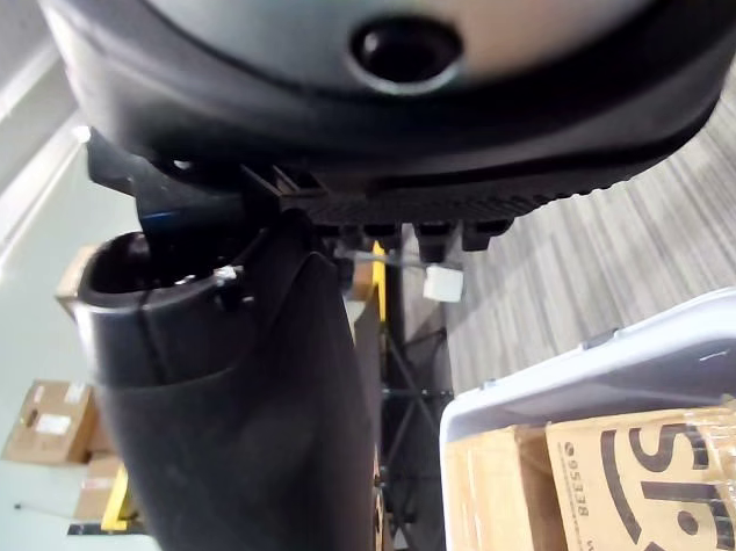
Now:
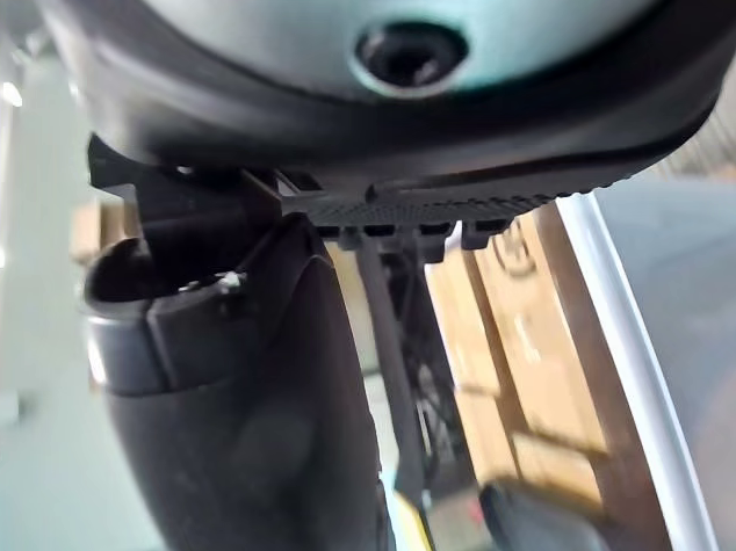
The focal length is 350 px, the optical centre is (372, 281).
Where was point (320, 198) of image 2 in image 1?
on the gripper
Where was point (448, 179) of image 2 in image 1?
on the gripper
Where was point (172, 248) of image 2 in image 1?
on the gripper
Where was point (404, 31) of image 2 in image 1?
on the gripper
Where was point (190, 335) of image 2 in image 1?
on the gripper
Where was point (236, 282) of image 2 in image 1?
moved
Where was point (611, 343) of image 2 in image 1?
out of view
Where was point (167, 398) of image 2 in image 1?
on the gripper
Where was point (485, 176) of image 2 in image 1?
on the gripper
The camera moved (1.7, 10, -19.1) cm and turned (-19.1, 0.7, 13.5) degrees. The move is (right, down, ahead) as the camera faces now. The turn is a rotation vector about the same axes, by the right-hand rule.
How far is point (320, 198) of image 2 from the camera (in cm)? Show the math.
In image 1: it moves with the camera, so can't triangulate
Depth: about 7.1 cm
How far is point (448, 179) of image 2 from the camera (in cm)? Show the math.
In image 1: it moves with the camera, so can't triangulate
Depth: about 6.2 cm
